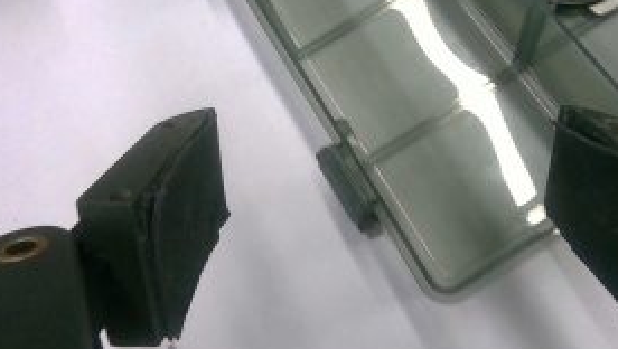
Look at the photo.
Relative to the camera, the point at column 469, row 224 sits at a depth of 0.153 m.
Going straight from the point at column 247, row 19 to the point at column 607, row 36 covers 0.132 m.
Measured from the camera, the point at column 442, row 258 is 0.153 m away.
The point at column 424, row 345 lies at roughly 0.150 m from the camera.
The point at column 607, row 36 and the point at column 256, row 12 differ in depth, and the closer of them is the point at column 607, row 36.
